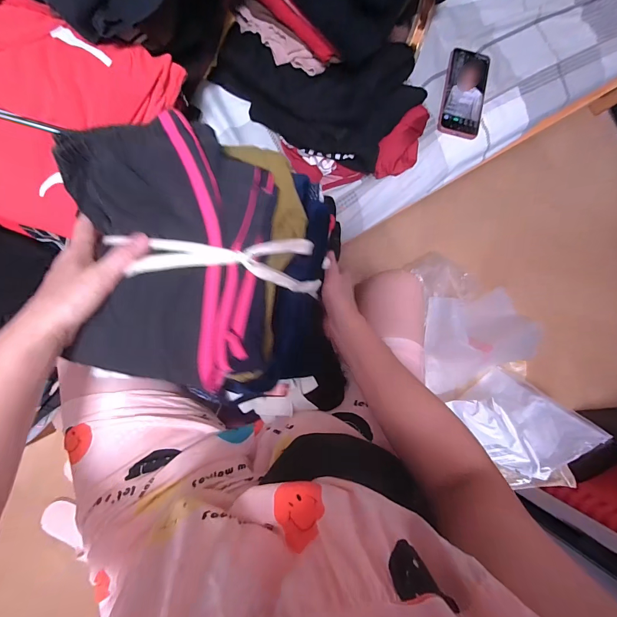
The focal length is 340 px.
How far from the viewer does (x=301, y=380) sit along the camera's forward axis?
43.8 cm

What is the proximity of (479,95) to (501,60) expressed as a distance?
89 mm

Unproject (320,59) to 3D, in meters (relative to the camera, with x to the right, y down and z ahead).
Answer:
(0.017, -0.359, 0.491)

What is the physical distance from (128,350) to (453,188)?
52.29 inches

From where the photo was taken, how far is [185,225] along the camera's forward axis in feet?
1.013

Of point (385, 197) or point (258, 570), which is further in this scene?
point (385, 197)

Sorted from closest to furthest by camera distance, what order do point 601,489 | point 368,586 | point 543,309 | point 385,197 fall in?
point 368,586 → point 385,197 → point 601,489 → point 543,309

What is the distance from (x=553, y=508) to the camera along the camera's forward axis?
76.1 cm

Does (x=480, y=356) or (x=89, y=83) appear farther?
(x=480, y=356)

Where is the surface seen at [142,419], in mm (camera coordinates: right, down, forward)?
(-193, 128, 391)

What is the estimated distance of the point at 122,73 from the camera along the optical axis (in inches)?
15.52

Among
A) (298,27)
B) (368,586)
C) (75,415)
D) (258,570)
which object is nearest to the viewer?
(368,586)

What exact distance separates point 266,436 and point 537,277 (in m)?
1.342

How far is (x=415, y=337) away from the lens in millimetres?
505

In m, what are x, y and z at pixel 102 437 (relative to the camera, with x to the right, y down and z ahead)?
(-0.230, 0.144, 0.376)

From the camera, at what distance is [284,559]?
0.264m

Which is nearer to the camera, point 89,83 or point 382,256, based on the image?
point 89,83

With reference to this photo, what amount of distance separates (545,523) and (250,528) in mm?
764

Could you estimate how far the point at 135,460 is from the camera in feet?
1.224

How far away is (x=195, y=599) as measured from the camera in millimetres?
207

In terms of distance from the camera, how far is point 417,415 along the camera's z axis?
36.6 cm

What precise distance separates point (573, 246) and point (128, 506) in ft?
5.220

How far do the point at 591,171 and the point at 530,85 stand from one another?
84.7 cm
